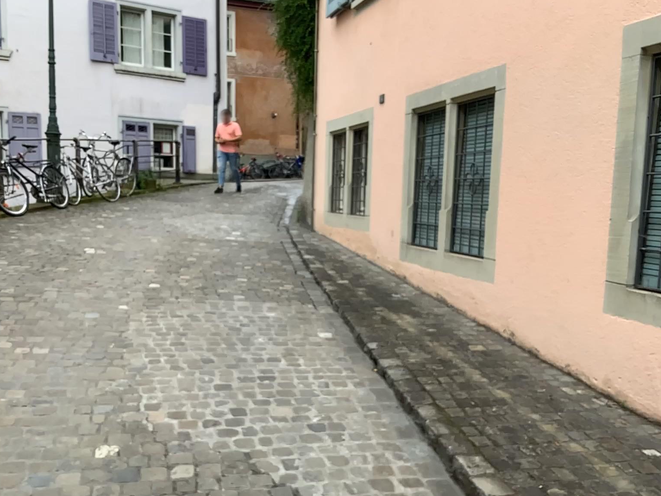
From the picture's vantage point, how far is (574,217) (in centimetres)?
373

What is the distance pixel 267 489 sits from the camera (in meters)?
2.60

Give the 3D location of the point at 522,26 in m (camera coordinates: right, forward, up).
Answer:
(1.14, 4.22, 1.31)

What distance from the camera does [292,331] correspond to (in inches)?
182

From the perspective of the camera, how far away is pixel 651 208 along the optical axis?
3336mm

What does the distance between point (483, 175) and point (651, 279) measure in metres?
1.70

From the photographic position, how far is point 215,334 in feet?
14.5

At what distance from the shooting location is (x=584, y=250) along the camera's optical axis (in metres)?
3.65

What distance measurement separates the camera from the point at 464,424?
3.13 metres

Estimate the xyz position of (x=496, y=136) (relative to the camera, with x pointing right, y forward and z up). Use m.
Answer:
(1.06, 4.50, 0.71)

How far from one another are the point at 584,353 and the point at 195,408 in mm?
1999

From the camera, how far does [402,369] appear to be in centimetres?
387

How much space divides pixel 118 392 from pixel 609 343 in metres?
2.43

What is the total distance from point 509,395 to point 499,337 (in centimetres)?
103

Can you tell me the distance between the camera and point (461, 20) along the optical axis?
503cm

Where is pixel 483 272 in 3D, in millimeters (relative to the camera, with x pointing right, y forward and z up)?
(1030, 4706, -168)

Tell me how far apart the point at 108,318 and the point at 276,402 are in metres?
1.70

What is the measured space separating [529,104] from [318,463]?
2486 millimetres
